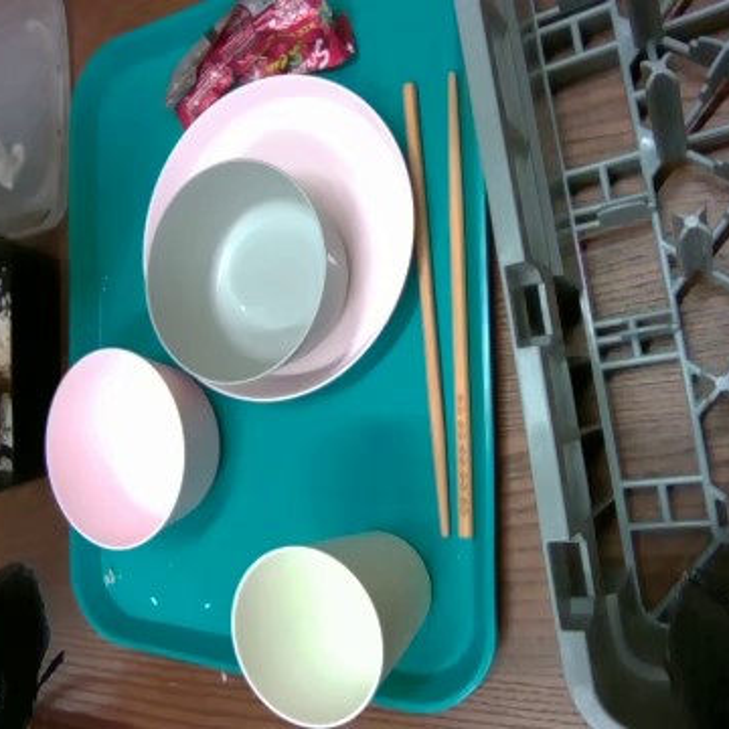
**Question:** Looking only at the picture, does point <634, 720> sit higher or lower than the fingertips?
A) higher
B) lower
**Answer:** B

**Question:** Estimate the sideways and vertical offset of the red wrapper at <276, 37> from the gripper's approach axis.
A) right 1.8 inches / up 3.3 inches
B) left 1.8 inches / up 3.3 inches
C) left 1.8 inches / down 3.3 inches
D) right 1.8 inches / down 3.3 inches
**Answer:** B

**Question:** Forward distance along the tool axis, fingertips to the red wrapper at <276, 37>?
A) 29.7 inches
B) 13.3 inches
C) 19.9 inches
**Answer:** B

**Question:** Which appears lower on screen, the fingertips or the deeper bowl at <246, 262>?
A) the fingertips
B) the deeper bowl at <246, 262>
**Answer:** A

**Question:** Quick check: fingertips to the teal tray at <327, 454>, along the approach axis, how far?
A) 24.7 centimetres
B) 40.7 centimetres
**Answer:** A

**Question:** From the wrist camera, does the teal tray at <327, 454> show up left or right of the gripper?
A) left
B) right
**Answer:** A

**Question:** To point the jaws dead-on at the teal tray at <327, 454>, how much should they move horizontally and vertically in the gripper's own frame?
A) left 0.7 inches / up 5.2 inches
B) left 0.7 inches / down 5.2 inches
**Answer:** B

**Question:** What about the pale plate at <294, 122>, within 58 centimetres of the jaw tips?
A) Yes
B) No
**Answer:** A

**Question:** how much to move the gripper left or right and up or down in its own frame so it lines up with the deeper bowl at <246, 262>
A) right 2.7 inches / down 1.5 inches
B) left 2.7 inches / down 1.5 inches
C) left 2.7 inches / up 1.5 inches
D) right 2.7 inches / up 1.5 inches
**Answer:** B

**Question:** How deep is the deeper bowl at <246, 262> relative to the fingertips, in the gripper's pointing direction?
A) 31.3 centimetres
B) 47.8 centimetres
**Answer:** A

